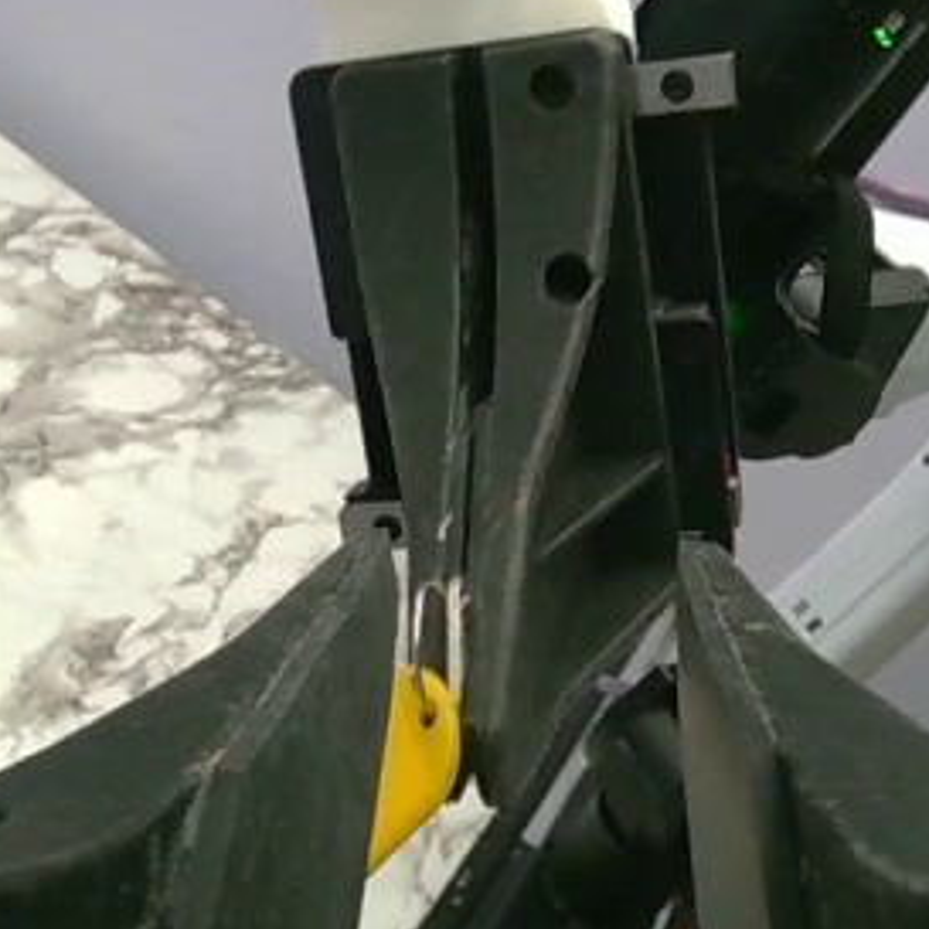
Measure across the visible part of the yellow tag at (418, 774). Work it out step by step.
Real size ≈ 2.1 cm
Edge pixels: (410, 836), (433, 675)
Size in the image = sqrt((433 - 410)^2 + (836 - 675)^2) = 163 px
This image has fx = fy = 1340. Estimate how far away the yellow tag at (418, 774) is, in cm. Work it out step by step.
Distance = focal length * real size / size in the image = 1340 * 2.1 / 163 = 17.3 cm
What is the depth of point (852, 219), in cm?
34.7
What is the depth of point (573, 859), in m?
0.659
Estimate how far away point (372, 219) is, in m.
0.224
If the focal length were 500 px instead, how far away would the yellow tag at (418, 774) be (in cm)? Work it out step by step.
Distance = focal length * real size / size in the image = 500 * 2.1 / 163 = 6.4 cm
